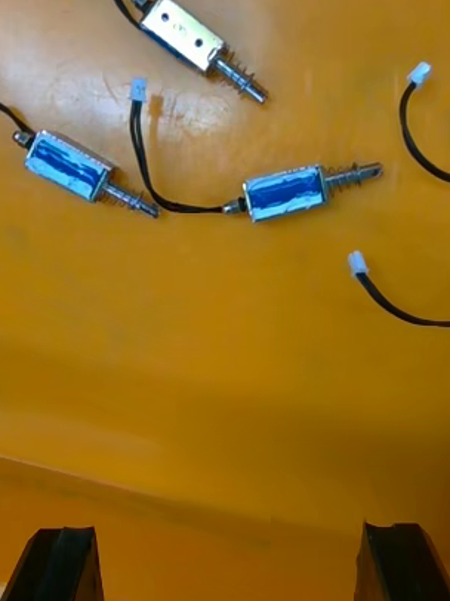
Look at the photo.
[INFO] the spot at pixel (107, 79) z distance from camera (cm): 22.2
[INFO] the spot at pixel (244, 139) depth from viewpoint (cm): 22.2
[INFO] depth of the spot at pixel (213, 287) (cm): 23.6
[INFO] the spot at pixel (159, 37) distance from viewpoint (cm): 20.4
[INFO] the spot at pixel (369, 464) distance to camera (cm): 24.6
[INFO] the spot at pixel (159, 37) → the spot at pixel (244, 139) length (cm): 4.9
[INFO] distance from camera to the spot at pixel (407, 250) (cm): 22.6
